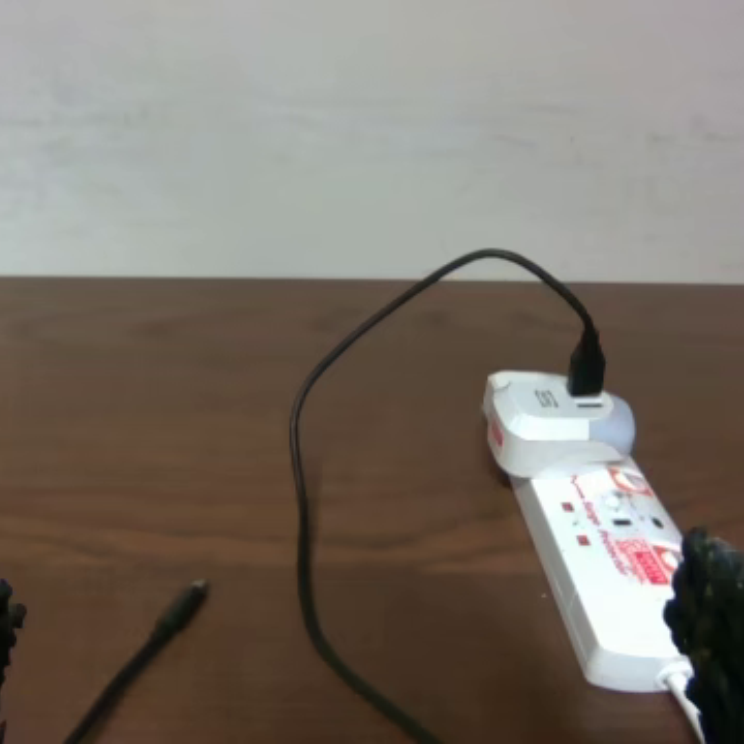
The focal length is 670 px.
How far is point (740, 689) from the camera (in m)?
0.080
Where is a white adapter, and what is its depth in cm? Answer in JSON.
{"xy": [604, 534], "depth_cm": 28.7}
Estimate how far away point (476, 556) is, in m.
0.324
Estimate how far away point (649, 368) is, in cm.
47.5
